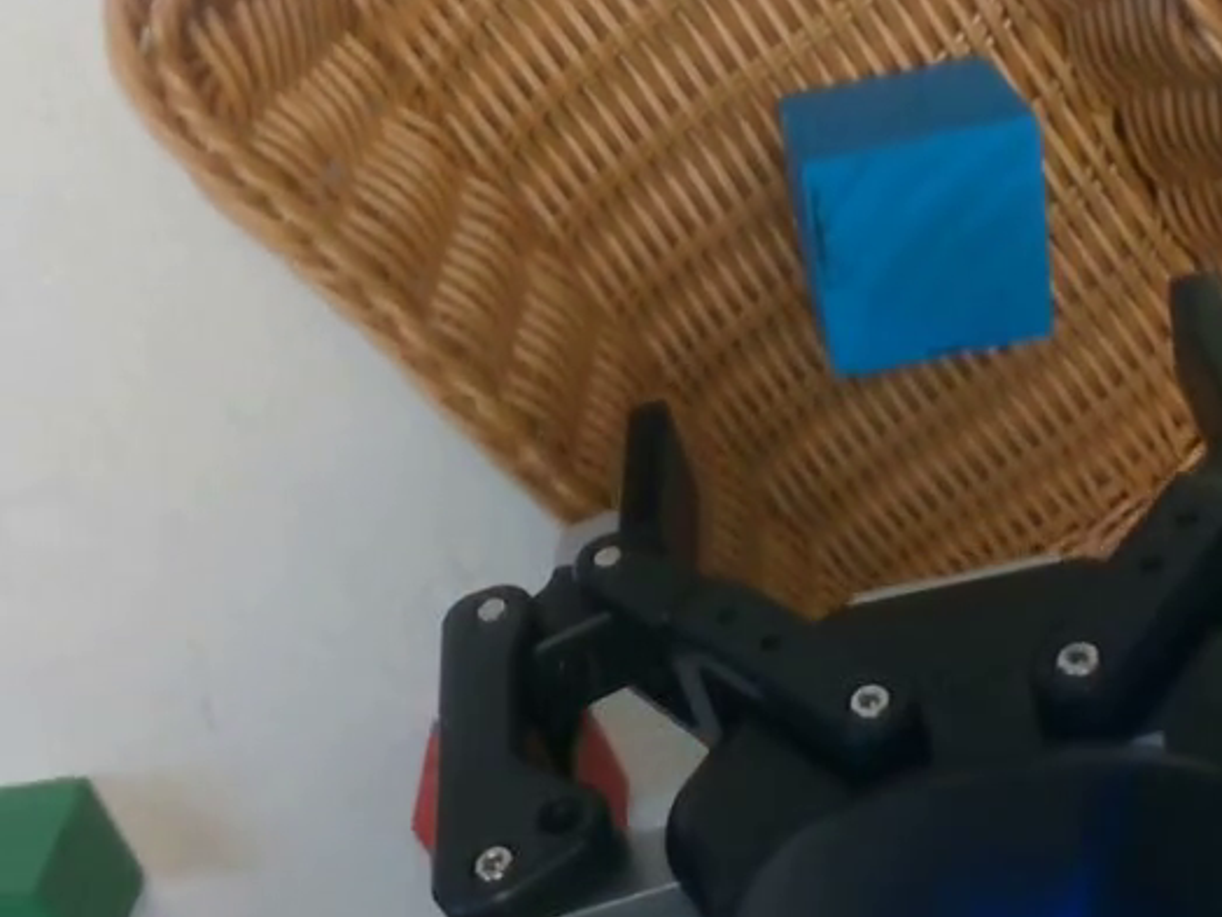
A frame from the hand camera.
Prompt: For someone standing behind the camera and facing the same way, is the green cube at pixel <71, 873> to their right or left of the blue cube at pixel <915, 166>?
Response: left

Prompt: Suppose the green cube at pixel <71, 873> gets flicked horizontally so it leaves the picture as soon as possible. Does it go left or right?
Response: left

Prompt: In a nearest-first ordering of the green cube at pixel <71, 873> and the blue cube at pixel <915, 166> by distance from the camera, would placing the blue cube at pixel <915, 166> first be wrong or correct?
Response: correct

